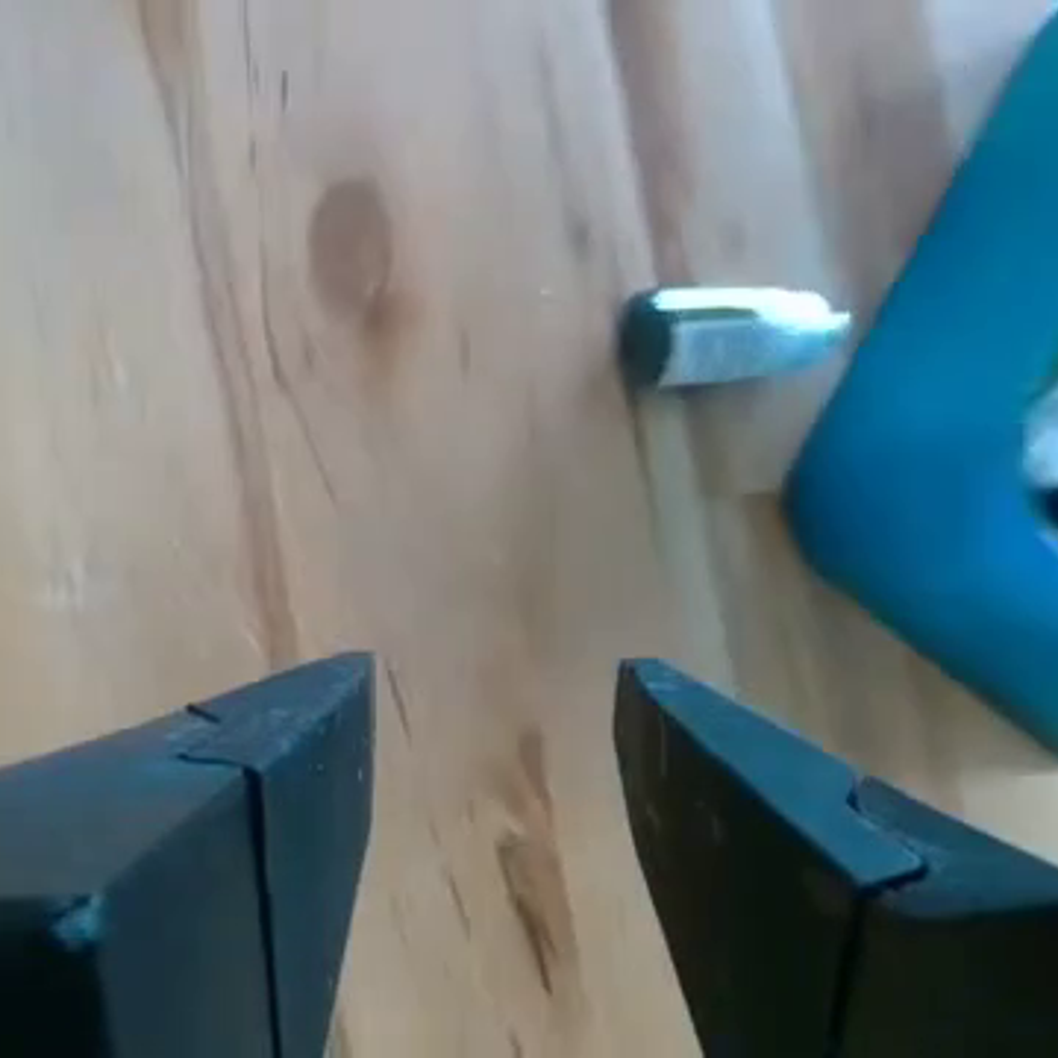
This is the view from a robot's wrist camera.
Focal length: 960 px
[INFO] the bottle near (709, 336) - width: 2 cm
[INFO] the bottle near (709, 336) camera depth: 18 cm
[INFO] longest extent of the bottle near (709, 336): 5 cm
